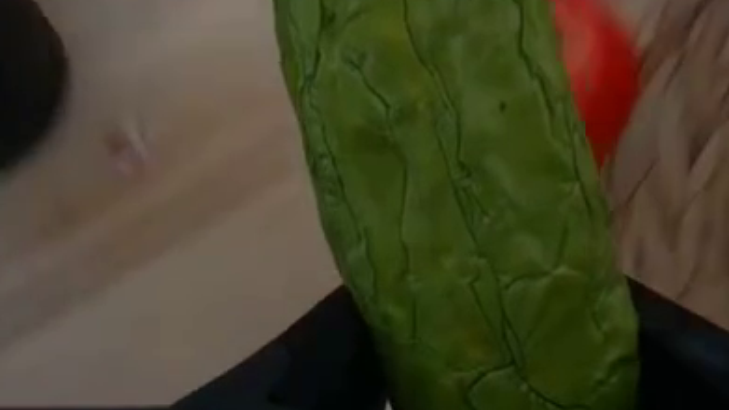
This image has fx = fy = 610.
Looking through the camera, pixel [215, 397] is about 63 millimeters away.
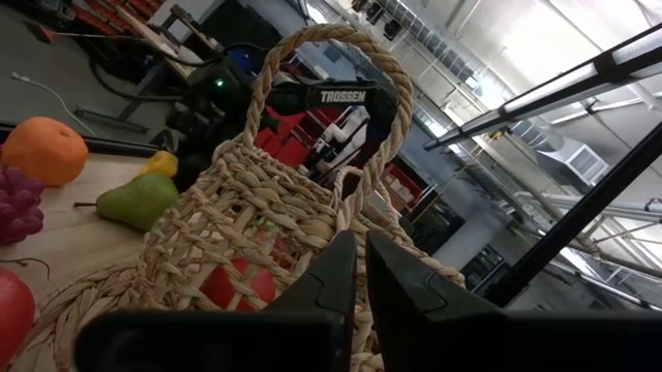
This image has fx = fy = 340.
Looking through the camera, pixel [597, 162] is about 2545 millimeters away.
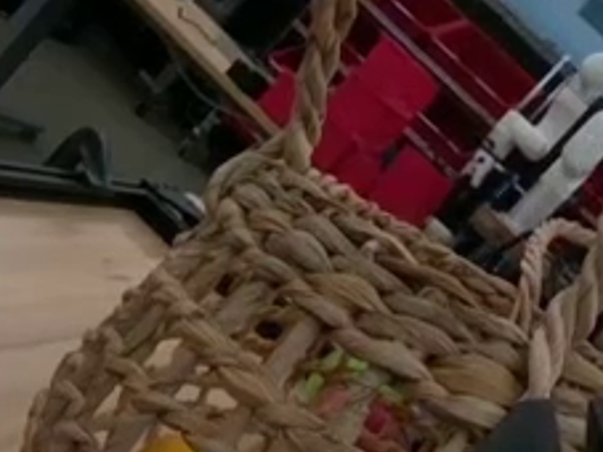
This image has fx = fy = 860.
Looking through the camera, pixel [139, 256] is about 772 millimeters away.
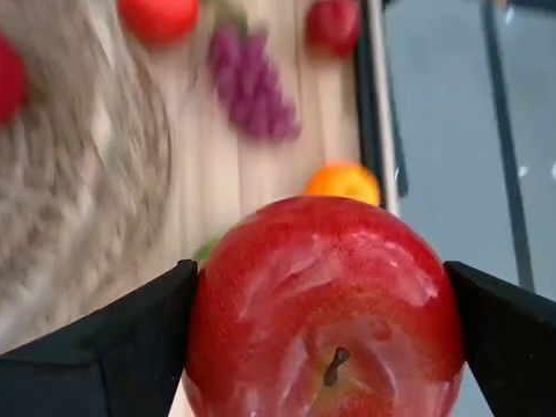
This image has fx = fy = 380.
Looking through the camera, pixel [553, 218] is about 1480 millimeters away.
